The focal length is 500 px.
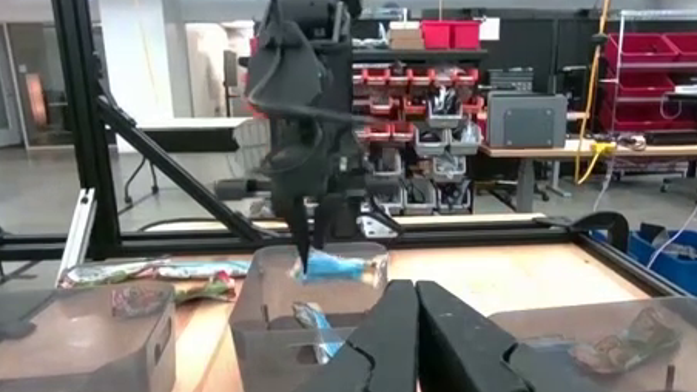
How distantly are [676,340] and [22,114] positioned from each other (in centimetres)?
538.9

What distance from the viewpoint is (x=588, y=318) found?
37.7 centimetres

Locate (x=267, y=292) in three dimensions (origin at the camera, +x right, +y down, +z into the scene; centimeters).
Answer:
(-8.6, 10.4, 53.8)

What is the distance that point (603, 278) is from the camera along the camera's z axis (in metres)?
0.626

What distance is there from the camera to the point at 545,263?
688 millimetres

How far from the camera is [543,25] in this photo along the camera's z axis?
4178mm

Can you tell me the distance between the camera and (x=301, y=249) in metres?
0.497

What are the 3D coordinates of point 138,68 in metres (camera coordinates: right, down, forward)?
(-1.959, -1.183, 4.769)

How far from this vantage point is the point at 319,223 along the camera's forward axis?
1.623 ft

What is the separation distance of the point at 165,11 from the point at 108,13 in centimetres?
50.9

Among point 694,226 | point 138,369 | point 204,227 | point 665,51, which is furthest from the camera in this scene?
point 665,51

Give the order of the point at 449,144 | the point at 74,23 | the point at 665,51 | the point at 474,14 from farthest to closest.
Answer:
the point at 474,14 → the point at 665,51 → the point at 449,144 → the point at 74,23

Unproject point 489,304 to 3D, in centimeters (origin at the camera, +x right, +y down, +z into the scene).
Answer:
(16.4, 12.6, 57.0)

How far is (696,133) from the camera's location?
2674 mm

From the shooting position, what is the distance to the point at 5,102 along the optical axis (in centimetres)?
460.4

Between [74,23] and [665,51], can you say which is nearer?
[74,23]

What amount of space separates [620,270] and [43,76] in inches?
202.77

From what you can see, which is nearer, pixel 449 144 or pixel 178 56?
pixel 449 144

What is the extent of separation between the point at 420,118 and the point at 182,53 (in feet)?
10.642

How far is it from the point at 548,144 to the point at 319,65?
214.7 centimetres

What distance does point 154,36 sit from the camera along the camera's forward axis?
15.576 feet

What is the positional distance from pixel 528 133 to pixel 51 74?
425.3 centimetres

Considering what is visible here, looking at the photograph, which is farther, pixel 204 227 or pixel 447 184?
pixel 447 184
